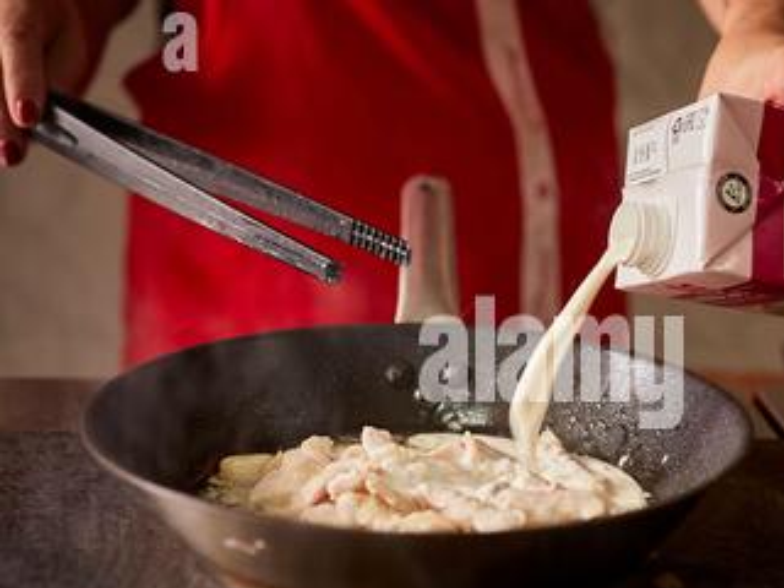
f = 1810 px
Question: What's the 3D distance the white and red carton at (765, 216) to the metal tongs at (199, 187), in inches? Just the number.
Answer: 10.3

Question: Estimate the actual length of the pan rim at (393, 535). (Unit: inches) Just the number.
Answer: 9.4

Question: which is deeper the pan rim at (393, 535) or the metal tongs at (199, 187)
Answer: metal tongs

